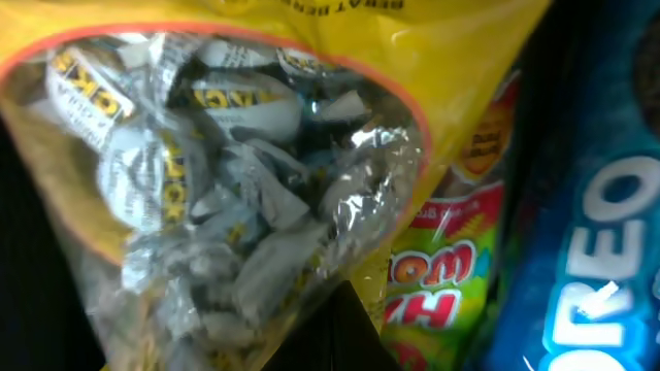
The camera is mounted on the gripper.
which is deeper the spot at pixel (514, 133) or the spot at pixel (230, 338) The spot at pixel (514, 133)
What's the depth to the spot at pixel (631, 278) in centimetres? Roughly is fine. 8 centimetres
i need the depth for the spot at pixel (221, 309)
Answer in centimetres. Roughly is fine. 7 centimetres
